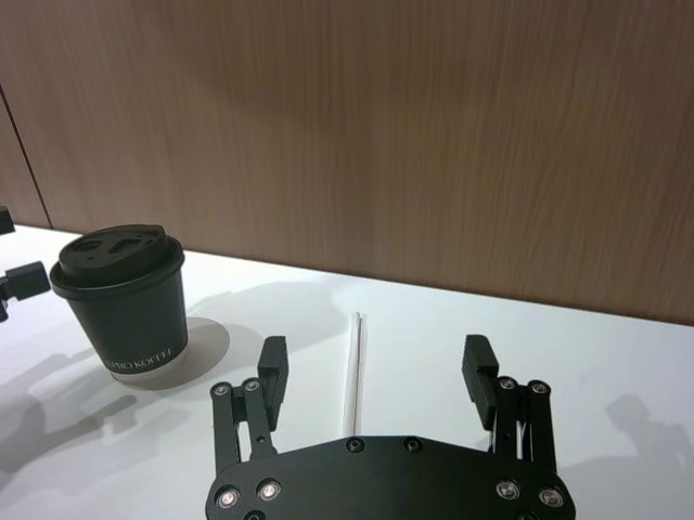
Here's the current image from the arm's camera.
Question: Depth to the surface at [403, 297], please.
A. 76.7 centimeters
B. 236.0 centimeters
C. 43.7 centimeters
D. 134.5 centimeters
Answer: C

Question: What's the distance to the surface at [603, 466] from the camera position?
A. 26.4 centimeters
B. 57.0 centimeters
C. 123.5 centimeters
D. 267.3 centimeters
Answer: A

Question: How far into the scene is the surface at [174, 72], counting from the camera?
A. 81.1 centimeters
B. 154.2 centimeters
C. 42.6 centimeters
D. 293.3 centimeters
Answer: C

Question: Where along the depth axis is the surface at [598, 460], counting from the camera?
A. 8.6 centimeters
B. 15.1 centimeters
C. 26.7 centimeters
D. 4.9 centimeters
Answer: C

Question: Quick sanity check: the surface at [111, 430] more than 66 centimeters out from the camera?
A. No
B. Yes
Answer: A

Question: The surface at [156, 415] — depth?
A. 15.0 centimeters
B. 125.5 centimeters
C. 61.8 centimeters
D. 30.4 centimeters
Answer: D

Question: What depth does the camera see the surface at [360, 408] at?
A. 67.5 centimeters
B. 30.8 centimeters
C. 14.1 centimeters
Answer: B

